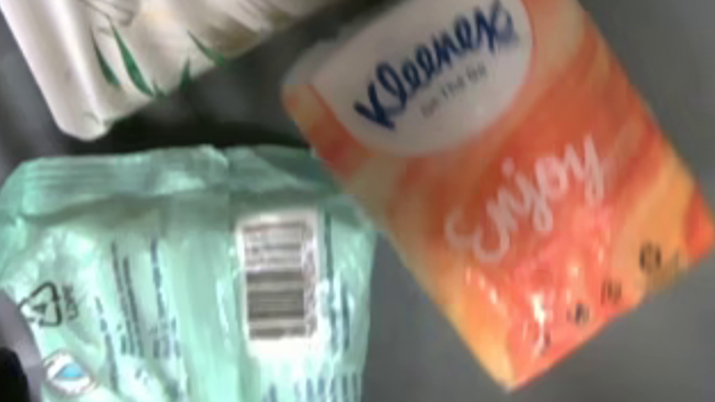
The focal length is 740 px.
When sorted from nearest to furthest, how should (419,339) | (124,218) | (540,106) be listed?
(540,106)
(124,218)
(419,339)

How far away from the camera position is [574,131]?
0.422ft

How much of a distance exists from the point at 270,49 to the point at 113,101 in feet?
0.11

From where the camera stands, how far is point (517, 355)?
0.14m

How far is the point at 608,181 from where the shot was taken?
13.2cm

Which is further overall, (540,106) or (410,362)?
(410,362)

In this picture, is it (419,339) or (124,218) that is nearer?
(124,218)

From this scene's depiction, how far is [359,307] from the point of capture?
0.16 meters

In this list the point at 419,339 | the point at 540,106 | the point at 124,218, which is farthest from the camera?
the point at 419,339

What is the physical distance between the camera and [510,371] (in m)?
0.14

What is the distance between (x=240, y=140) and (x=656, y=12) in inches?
3.73

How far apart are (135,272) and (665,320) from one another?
11.9 cm

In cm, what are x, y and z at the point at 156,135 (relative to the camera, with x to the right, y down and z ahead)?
(-4.5, -1.5, 16.9)

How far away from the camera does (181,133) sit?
0.552ft

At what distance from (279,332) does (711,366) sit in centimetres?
10.3

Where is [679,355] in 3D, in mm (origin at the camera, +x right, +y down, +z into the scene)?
(77, 37, 176)

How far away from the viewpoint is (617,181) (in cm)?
13.2

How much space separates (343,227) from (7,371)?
0.233ft

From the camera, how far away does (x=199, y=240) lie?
14.9 centimetres

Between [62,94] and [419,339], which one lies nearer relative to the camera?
[62,94]

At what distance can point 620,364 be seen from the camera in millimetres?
178

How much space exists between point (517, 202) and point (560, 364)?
0.07m

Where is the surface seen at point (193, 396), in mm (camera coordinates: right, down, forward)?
(-34, 40, 162)
